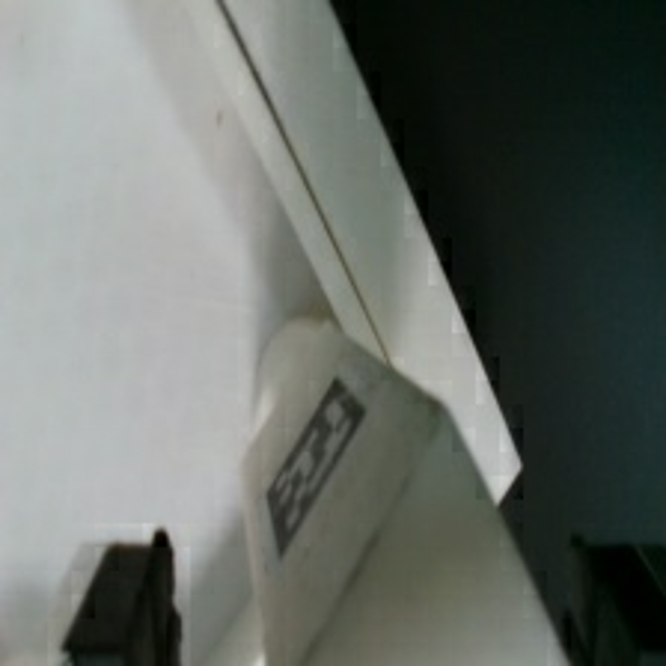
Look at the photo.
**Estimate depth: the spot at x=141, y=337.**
The camera is 14.5 centimeters from the spot at x=141, y=337.

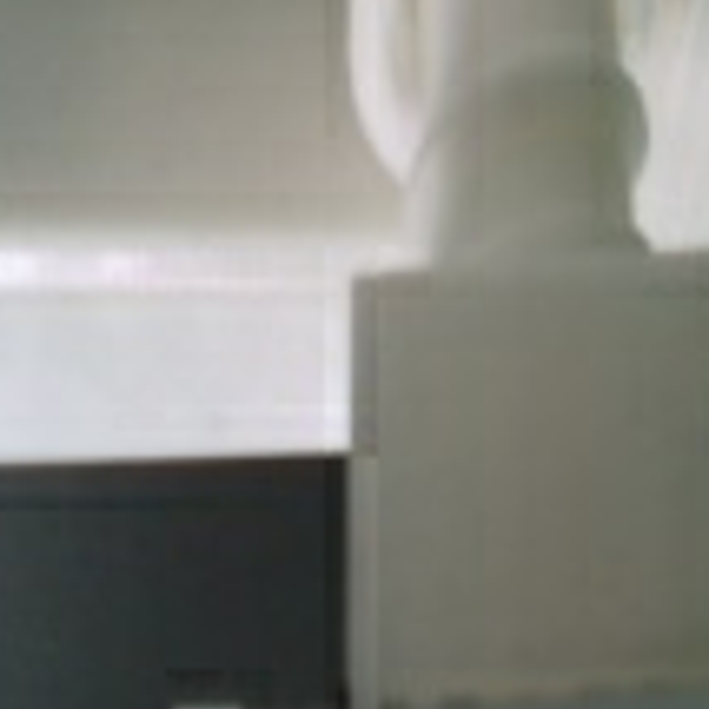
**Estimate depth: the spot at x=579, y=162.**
The camera is 8.2 centimeters from the spot at x=579, y=162.

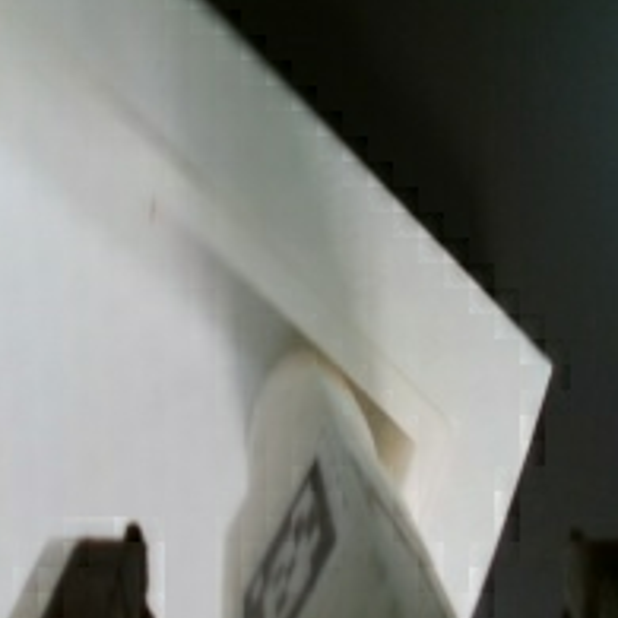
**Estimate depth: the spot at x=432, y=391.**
The camera is 12.2 centimeters from the spot at x=432, y=391.

